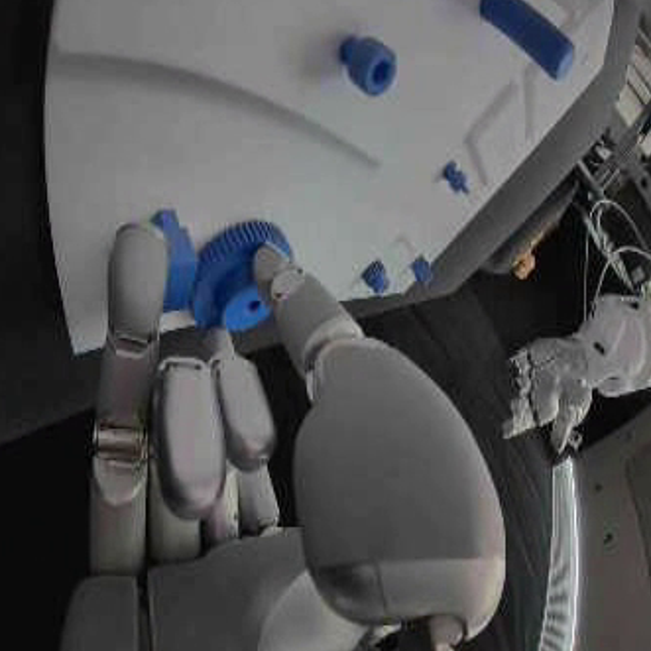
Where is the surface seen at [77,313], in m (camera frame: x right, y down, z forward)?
(-0.105, -0.009, 0.083)

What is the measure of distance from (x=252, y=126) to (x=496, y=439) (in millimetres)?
1758

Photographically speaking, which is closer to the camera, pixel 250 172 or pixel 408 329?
pixel 250 172

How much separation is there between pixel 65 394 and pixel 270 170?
6.20 inches

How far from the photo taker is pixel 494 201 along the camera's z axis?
35.2 centimetres

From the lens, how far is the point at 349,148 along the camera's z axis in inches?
4.74

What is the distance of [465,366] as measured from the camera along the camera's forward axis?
1492 mm

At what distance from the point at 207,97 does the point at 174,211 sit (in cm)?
3.7

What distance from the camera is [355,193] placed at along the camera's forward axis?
149 mm

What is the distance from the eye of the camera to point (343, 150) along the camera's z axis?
11.9 cm

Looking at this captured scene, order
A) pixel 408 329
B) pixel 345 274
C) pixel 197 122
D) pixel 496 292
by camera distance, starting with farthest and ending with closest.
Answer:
pixel 496 292 > pixel 408 329 > pixel 345 274 > pixel 197 122

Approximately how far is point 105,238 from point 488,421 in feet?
5.75

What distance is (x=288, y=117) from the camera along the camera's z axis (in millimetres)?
90

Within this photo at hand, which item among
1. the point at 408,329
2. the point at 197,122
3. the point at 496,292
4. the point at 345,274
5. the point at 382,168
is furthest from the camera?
the point at 496,292

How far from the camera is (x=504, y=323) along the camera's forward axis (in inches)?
92.74

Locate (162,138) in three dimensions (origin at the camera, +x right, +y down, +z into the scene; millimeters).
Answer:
(-48, -49, 67)

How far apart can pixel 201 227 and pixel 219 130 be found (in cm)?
3.6

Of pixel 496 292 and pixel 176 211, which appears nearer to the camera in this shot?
pixel 176 211

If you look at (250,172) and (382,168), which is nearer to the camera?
(250,172)

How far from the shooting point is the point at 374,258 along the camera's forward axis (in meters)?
0.23

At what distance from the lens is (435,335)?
1429 mm

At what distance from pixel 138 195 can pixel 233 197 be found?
1.51 inches

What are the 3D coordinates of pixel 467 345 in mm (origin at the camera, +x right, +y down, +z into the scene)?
(933, 76, 1645)
